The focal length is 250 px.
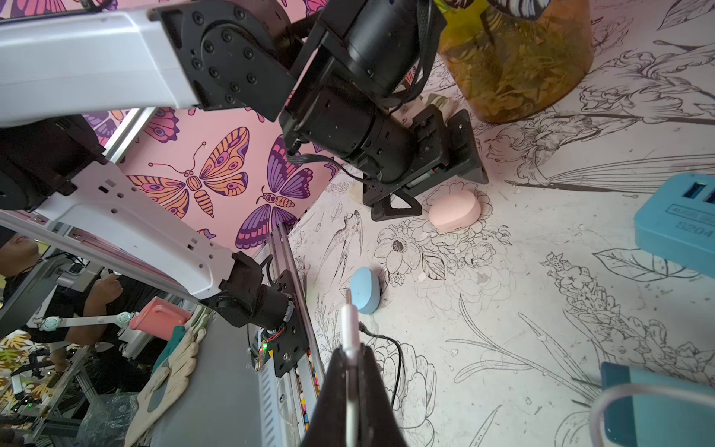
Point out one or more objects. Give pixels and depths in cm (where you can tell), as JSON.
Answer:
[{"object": "case", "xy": [453, 211], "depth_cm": 30.6}, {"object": "white cable plug", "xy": [349, 325]}]

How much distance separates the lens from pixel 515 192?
0.288m

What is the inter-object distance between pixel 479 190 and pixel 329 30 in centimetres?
25.5

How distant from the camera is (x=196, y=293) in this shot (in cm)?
34.2

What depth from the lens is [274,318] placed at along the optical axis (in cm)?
43.2

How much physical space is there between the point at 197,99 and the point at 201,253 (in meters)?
0.232

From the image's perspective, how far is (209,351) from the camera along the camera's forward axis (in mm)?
620

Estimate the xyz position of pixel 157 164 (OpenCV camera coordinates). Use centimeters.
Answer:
(-44.9, -11.7, 58.2)

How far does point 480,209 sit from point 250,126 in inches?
21.57

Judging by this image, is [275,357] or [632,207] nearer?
[632,207]

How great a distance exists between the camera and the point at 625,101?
258 millimetres

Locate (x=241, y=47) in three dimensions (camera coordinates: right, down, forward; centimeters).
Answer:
(-6.4, -9.3, 14.6)

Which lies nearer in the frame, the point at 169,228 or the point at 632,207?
the point at 632,207

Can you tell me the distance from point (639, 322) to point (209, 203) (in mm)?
753

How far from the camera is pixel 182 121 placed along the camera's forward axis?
56.8 centimetres

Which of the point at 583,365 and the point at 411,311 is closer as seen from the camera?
the point at 583,365

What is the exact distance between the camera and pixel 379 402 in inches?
2.68

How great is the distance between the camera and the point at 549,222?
0.249m
